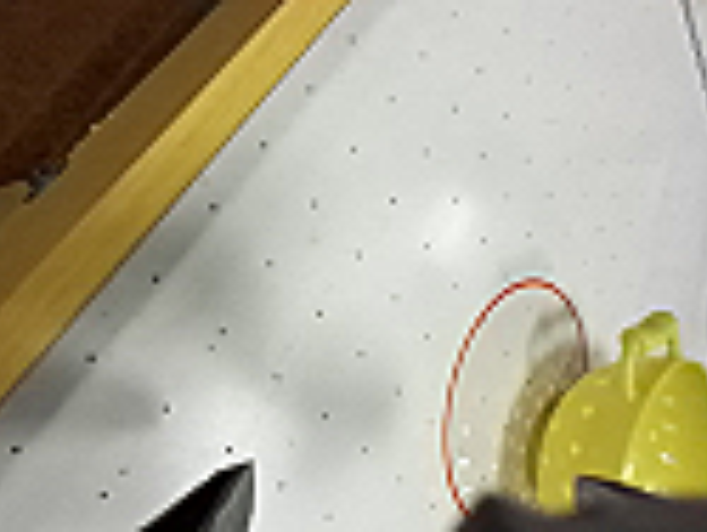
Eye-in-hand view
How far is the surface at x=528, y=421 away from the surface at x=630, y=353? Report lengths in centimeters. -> It's about 6.8 centimeters.
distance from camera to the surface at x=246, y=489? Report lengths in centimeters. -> It's roughly 11.3 centimeters from the lens.
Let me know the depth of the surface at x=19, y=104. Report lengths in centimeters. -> That's 76.2 centimeters.
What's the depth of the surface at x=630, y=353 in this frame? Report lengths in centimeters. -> Around 21.8 centimeters.
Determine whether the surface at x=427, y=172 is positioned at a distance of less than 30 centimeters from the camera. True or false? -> true
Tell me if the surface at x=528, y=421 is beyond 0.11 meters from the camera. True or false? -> true
